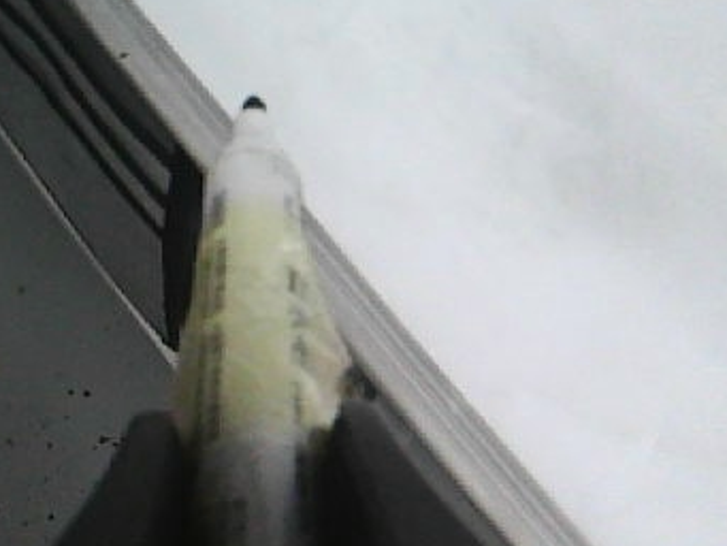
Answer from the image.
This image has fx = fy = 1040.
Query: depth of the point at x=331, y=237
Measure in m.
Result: 0.330
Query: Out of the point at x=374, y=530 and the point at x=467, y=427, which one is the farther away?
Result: point at x=467, y=427
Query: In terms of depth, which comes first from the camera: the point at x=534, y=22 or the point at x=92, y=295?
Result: point at x=534, y=22
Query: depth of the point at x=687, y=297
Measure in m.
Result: 0.281
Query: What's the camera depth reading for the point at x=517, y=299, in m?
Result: 0.304
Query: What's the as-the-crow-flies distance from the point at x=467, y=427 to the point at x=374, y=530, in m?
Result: 0.231
